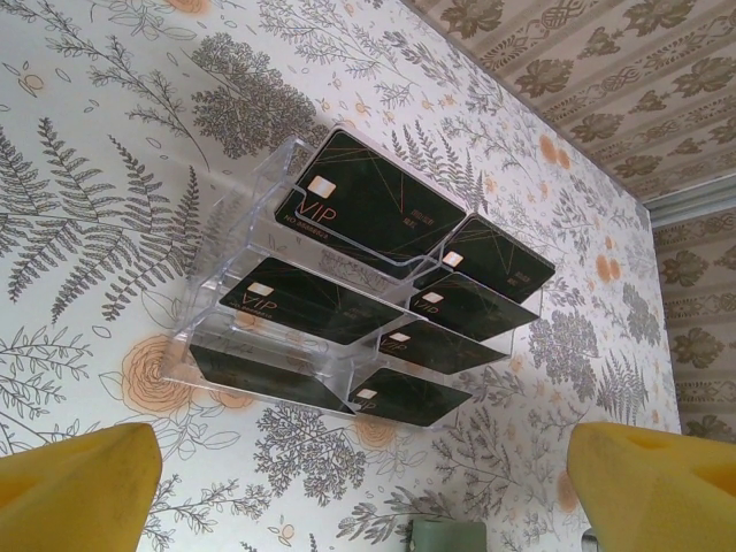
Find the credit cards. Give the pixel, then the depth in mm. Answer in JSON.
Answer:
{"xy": [374, 207], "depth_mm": 221}

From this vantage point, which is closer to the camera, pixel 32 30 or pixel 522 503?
pixel 32 30

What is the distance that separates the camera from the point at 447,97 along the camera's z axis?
0.456 metres

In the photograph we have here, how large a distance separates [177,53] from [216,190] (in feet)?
0.293

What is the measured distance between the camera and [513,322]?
0.984 ft

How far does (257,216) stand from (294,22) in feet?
0.716

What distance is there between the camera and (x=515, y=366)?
0.434m

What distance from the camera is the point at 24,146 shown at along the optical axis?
0.703 feet

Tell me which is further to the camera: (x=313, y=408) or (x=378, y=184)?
(x=313, y=408)

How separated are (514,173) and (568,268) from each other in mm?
139

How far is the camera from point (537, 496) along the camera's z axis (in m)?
0.413

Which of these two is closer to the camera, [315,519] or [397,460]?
[315,519]

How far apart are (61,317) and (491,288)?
0.236 metres

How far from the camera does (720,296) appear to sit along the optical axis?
731 mm

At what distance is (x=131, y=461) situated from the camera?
0.278ft

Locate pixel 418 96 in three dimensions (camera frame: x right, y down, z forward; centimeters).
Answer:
(4.4, -17.2, 42.5)

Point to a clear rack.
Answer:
[231,312]

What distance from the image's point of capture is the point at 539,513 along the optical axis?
1.346ft

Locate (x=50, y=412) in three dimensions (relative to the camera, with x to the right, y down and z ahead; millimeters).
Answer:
(-145, 61, 199)
